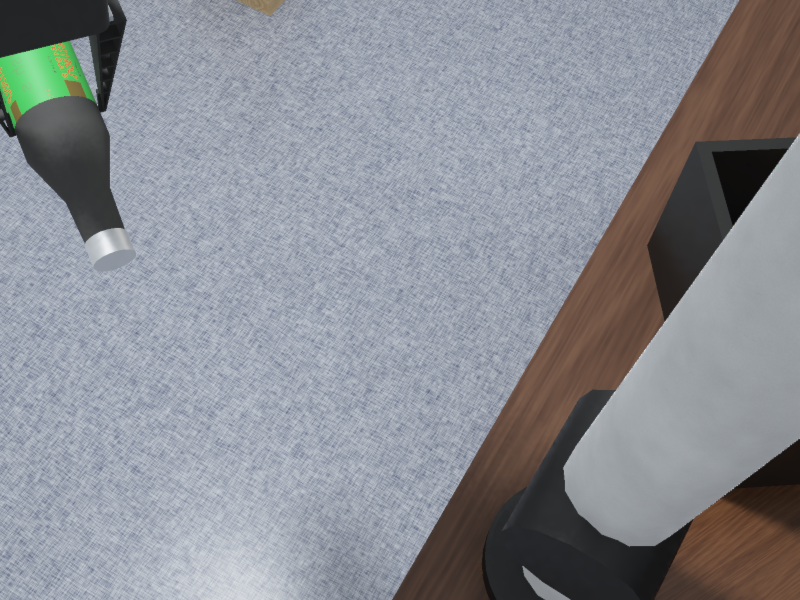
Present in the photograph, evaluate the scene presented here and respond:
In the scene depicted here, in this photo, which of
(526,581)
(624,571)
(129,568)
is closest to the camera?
(624,571)

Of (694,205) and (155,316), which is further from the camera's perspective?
(155,316)

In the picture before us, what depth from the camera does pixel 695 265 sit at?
33.75 inches

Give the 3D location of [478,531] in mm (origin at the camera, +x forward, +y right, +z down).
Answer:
(843, 69, 202)

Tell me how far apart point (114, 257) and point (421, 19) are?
5.418ft

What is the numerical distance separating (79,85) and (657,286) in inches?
22.74

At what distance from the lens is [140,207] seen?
1911mm

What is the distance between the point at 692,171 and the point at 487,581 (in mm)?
397

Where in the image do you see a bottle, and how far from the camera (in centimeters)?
(67, 144), 65.9 centimeters

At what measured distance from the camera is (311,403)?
1.718 meters

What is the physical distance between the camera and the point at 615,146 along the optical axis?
2.014m

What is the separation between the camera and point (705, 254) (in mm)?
832

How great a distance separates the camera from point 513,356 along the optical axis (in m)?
1.773

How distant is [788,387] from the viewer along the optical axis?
37.6 cm

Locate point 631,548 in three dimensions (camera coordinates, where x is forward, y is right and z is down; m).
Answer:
(0.601, 0.144, 0.155)

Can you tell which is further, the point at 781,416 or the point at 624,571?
the point at 624,571

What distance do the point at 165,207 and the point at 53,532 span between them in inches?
25.97

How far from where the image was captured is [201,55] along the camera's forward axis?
210.7 centimetres
